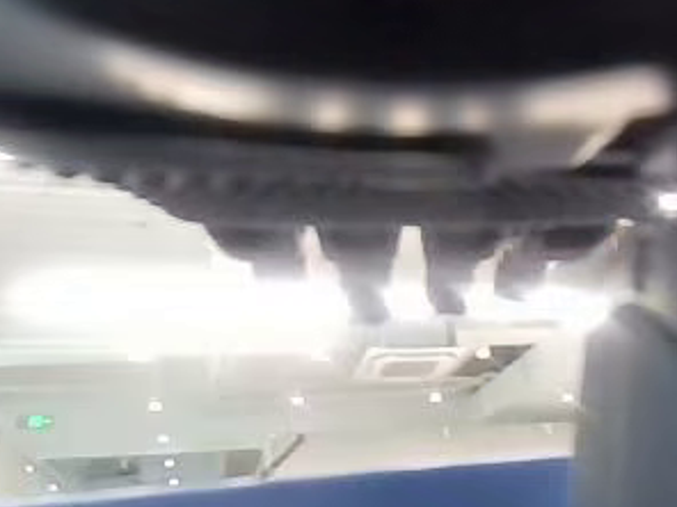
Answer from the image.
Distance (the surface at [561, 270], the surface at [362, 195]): 0.03 m
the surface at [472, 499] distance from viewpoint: 0.10 m
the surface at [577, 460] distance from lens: 0.07 m
